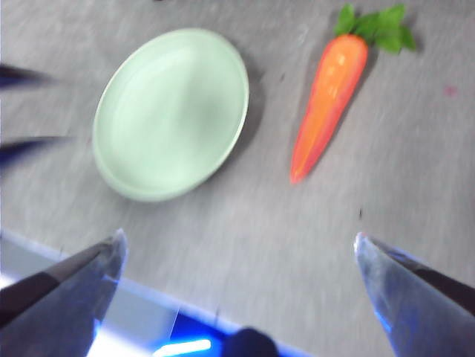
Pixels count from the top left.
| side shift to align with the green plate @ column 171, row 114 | Left by 8.7 cm. |
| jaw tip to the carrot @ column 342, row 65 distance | 23.5 cm. |
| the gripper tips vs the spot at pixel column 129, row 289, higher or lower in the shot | Higher. |
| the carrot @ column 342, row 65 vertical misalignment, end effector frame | Up by 5.7 cm. |
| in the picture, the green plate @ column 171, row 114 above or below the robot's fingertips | Above. |
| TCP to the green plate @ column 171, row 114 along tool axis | 29.0 cm. |
